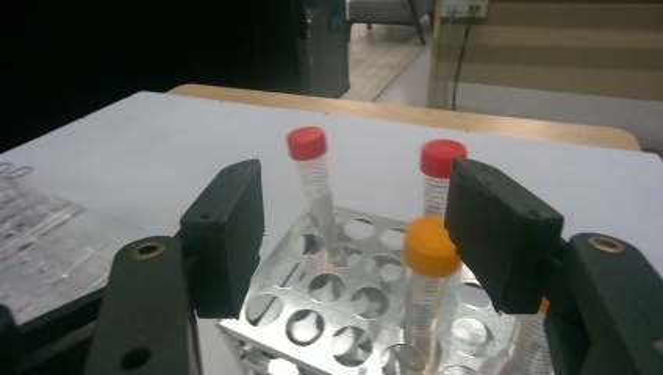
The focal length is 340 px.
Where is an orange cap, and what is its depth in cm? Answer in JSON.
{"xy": [432, 258], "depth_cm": 11.3}
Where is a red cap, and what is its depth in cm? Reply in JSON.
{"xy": [440, 150], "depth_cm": 15.7}
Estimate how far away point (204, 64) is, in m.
1.548
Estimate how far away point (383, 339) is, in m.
0.149
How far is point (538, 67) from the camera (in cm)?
135.6
